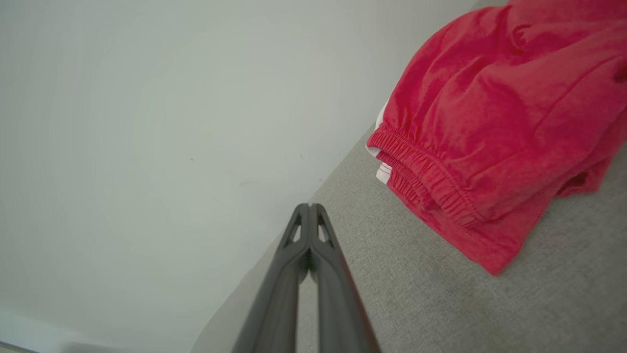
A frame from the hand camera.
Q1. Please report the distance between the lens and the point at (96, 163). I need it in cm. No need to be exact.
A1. 48 cm

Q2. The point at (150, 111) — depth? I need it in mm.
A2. 471 mm

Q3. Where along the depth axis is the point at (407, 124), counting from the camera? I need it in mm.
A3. 185 mm

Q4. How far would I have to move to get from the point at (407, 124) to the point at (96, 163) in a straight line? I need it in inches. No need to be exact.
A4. 23 in

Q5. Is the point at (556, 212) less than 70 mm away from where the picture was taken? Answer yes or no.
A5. no

